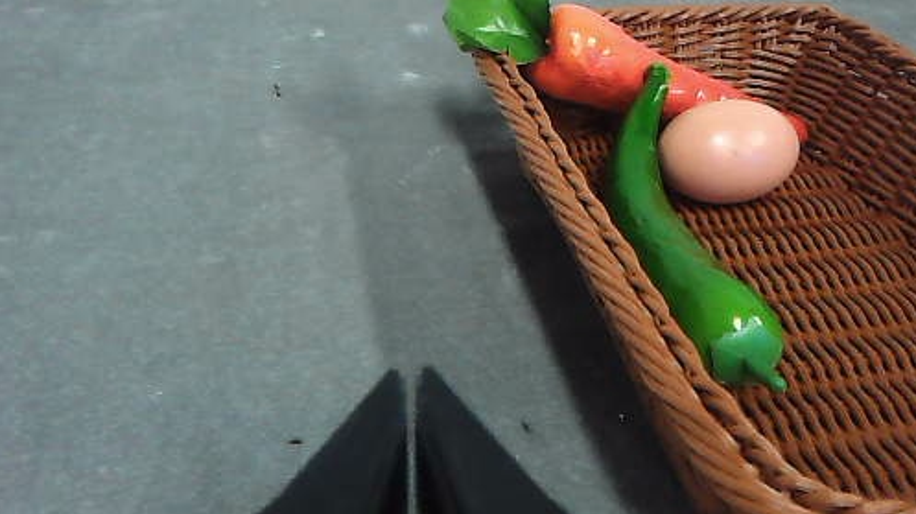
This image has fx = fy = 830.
**Question:** left or right: which way does the egg go to reach the basket near column 900, row 457?
**Answer:** right

**Question:** Hey, the place where the green pepper near column 736, row 332 is: how would the basket near column 900, row 457 have to move to get there, in the camera's left/right, up/down and forward/back? In meters, please.
**Answer:** left: 0.052 metres, up: 0.039 metres, back: 0.006 metres

**Question:** Taking the green pepper as the starting point, is the egg up or down in the frame?
**Answer:** up

**Question:** For grasp planning: is the width of the egg more than 0.024 metres?
**Answer:** yes

